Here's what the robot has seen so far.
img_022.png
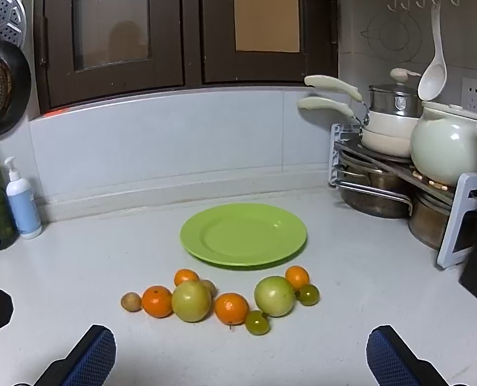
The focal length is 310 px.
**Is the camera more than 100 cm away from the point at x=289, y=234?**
No

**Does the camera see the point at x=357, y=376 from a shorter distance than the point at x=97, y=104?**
Yes

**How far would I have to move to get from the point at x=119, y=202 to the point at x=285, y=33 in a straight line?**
The estimated distance from the point at x=285, y=33 to the point at x=119, y=202 is 59.1 cm.

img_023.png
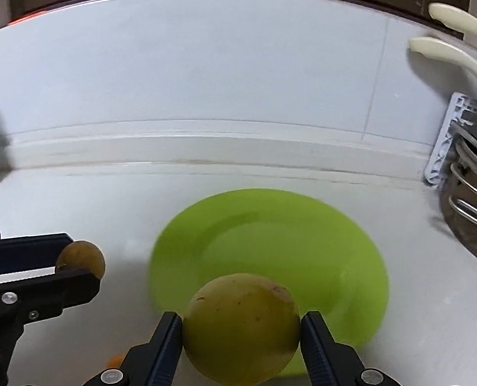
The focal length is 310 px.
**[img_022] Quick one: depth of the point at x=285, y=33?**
The z-distance from the camera to the point at x=285, y=33 is 71.4 cm.

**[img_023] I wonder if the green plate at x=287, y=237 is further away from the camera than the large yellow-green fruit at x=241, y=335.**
Yes

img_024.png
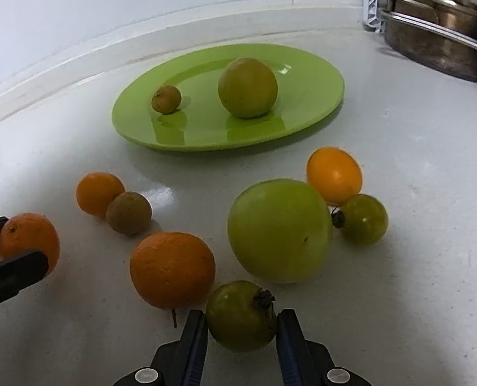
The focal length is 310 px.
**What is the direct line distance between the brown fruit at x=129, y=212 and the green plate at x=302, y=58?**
Taking depth into account, the brown fruit at x=129, y=212 and the green plate at x=302, y=58 are 25.2 cm apart.

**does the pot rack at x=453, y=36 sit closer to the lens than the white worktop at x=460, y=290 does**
No

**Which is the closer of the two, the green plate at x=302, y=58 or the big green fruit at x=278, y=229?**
Of the green plate at x=302, y=58 and the big green fruit at x=278, y=229, the shallower in depth is the big green fruit.

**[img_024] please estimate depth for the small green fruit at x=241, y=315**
The depth at the small green fruit at x=241, y=315 is 10.6 cm.

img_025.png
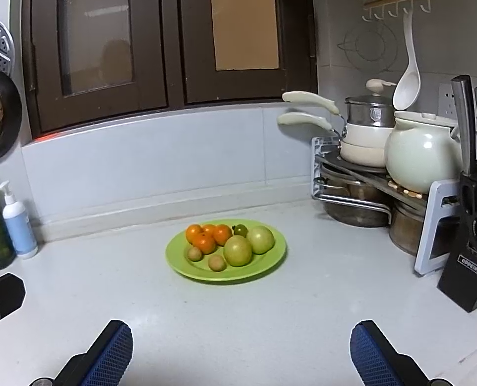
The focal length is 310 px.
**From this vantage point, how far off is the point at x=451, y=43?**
In this image, the depth of the point at x=451, y=43 is roughly 48.5 cm.

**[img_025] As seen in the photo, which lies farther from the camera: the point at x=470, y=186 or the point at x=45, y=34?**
As for the point at x=470, y=186 and the point at x=45, y=34, the farther away is the point at x=45, y=34.

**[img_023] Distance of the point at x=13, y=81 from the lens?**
The distance between the lens and the point at x=13, y=81 is 36.4 cm.

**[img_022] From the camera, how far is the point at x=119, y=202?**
The camera's distance to the point at x=119, y=202 comes out to 67.5 cm.

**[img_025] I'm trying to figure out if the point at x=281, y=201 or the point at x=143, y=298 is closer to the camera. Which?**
Of the two, the point at x=281, y=201 and the point at x=143, y=298, the one nearest the camera is the point at x=143, y=298.

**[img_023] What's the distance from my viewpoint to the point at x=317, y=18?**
The point at x=317, y=18 is at a depth of 33.8 cm.

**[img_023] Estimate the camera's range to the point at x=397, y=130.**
Looking through the camera, the point at x=397, y=130 is about 42.5 cm away.

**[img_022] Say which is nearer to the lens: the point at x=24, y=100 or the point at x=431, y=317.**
Between the point at x=24, y=100 and the point at x=431, y=317, the one more in the foreground is the point at x=431, y=317.

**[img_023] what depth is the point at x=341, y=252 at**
The distance between the lens and the point at x=341, y=252 is 29.6 cm.

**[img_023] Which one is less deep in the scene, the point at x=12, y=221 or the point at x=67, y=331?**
Comparing how far the point at x=12, y=221 and the point at x=67, y=331 are from the camera, the nearer is the point at x=67, y=331.

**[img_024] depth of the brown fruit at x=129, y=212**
From where the picture was taken, the brown fruit at x=129, y=212 is about 17.2 cm away.

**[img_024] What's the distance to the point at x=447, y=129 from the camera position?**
Measured from the camera, the point at x=447, y=129 is 23.5 cm away.

